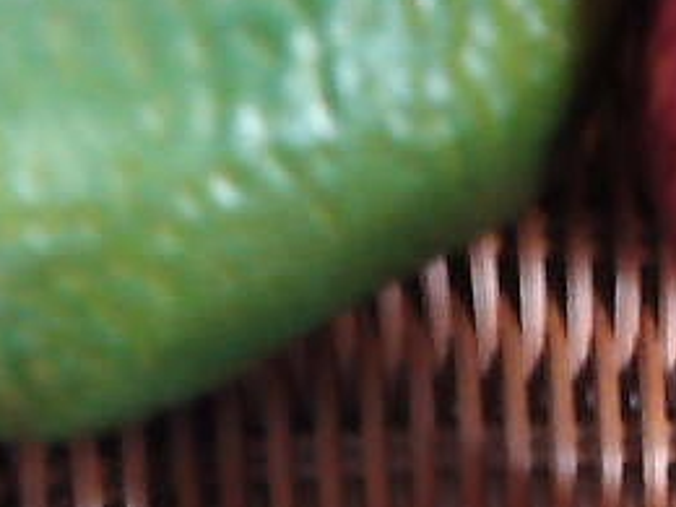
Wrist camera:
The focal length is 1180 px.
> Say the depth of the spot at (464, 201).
9.1cm
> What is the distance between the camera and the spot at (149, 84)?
7.8cm
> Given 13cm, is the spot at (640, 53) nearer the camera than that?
yep
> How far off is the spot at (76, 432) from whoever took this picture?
9.9cm
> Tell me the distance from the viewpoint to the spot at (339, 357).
12.9cm
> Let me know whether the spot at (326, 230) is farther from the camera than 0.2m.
nope
